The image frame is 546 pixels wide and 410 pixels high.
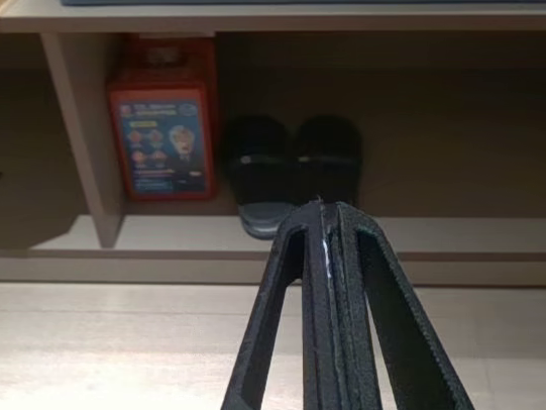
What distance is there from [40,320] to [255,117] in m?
0.472

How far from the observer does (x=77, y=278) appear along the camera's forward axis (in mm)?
974

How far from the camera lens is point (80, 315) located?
93.3 cm

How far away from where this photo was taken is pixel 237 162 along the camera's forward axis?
3.319ft

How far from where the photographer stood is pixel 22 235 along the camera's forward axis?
3.139 ft

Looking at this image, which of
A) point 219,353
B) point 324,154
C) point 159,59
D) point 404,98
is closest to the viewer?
point 219,353

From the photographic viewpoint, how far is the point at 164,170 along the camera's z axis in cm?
96.8

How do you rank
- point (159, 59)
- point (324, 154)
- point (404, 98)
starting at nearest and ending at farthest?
point (159, 59), point (324, 154), point (404, 98)

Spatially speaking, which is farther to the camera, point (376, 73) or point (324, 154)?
point (376, 73)

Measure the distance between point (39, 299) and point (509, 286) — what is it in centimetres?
68.9

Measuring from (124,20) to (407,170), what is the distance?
20.50 inches

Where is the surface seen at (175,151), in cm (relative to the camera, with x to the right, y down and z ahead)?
(-14.1, -7.5, 95.2)

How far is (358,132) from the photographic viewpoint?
1127 millimetres

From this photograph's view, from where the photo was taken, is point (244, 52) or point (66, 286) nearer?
point (66, 286)

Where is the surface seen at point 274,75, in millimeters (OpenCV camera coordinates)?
(1, -243, 1260)

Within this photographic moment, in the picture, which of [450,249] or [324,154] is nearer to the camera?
[450,249]

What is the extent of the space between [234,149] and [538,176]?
1.564ft

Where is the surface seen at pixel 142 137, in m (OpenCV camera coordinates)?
(-0.185, -0.094, 0.938)

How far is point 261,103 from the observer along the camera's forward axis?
3.918ft

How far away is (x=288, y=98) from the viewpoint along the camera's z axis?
120.4 centimetres

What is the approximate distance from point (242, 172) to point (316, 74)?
1.152 ft

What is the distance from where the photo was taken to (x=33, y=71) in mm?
1279

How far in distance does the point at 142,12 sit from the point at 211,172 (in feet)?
0.996
